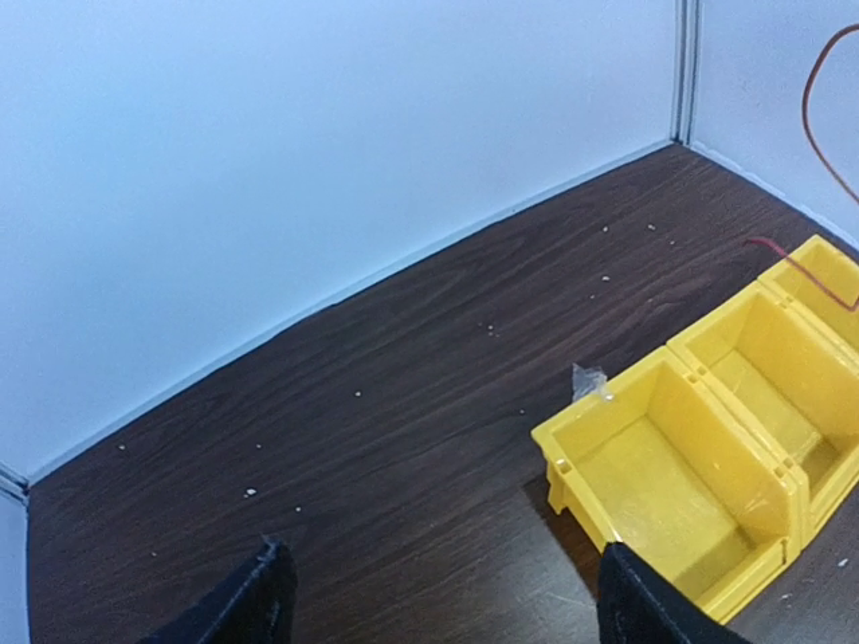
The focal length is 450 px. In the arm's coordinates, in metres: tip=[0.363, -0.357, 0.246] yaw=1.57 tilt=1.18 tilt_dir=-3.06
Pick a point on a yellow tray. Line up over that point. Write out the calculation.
Yellow tray: at (654, 468)
Going straight down, the gripper lands at: (506, 640)
Offset right in the picture ≈ 0.123 m
Offset up in the picture ≈ 0.115 m
Picture right, in the arm's axes = (cos(yaw), sin(yaw)) = (cos(1.57), sin(1.57)) = (0.001, 1.000)
Picture up, in the arm's axes = (-sin(yaw), cos(yaw)) = (-1.000, 0.001)
Move = offset right × picture right + offset up × picture up = 0.123 × (0.001, 1.000) + 0.115 × (-1.000, 0.001) = (-0.115, 0.123) m
Target = tip + move = (0.363, -0.357) + (-0.115, 0.123) = (0.248, -0.234) m
Length of the move = √((-0.115)² + 0.123²) = 0.168 m
Lined up already (within 0.02 m)? 0.168 ≥ 0.02, so no
